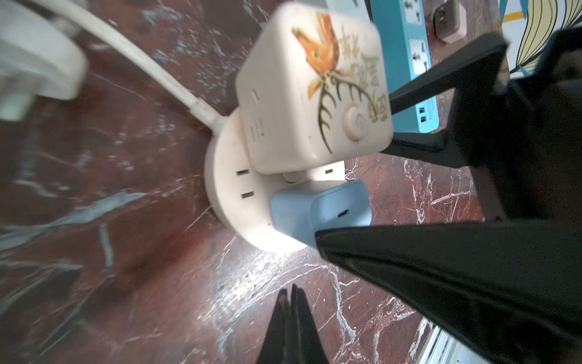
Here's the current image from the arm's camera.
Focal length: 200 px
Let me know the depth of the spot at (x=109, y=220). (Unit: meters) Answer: ~0.110 meters
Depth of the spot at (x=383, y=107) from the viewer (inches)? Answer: ~3.7 inches
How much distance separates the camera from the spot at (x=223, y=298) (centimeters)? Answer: ~14.0 centimeters
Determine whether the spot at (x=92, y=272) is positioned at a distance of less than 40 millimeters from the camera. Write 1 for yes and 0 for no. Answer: 0
